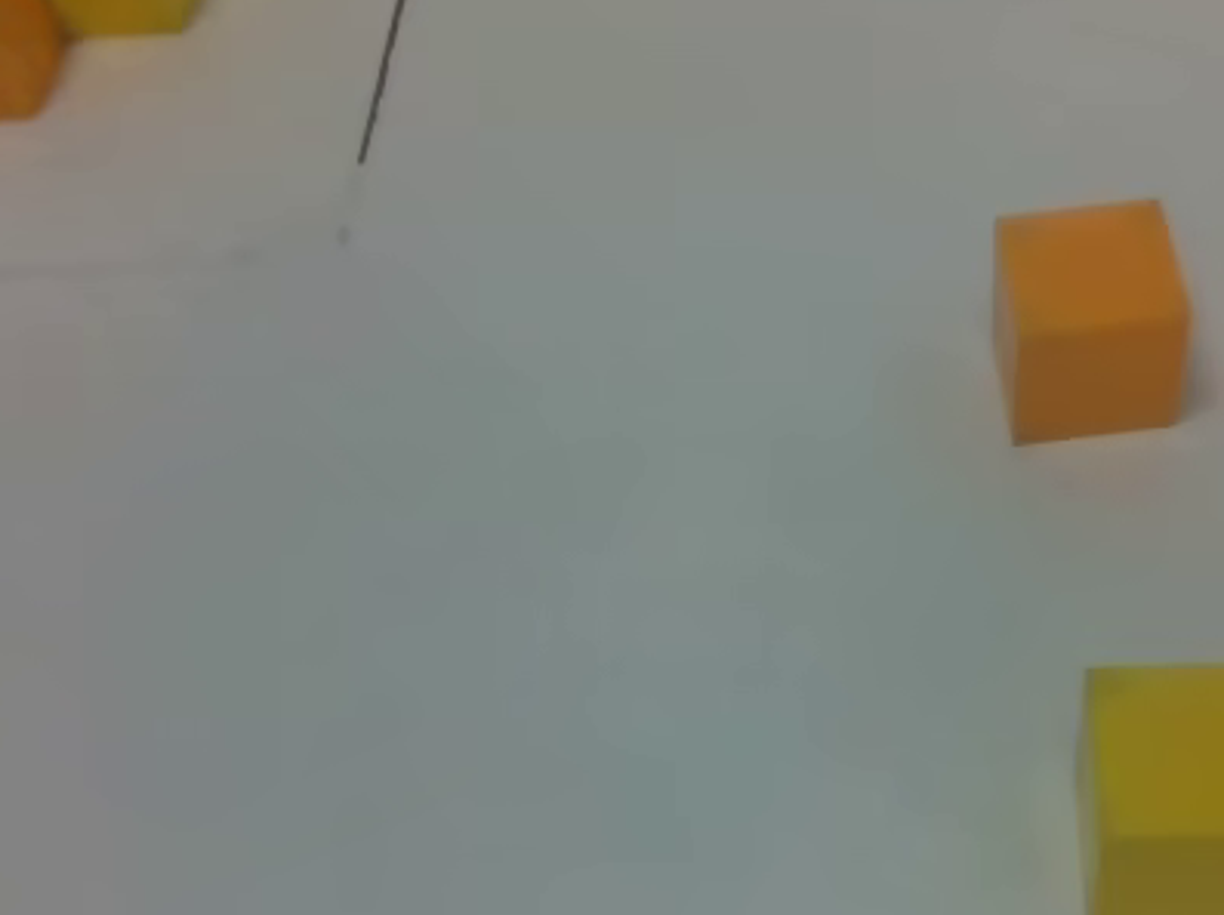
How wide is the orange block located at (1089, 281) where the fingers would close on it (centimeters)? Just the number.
4.2
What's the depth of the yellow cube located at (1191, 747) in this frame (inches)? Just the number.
13.7
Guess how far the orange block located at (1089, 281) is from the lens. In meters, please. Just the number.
0.426
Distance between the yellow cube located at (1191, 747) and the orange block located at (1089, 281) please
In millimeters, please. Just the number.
128
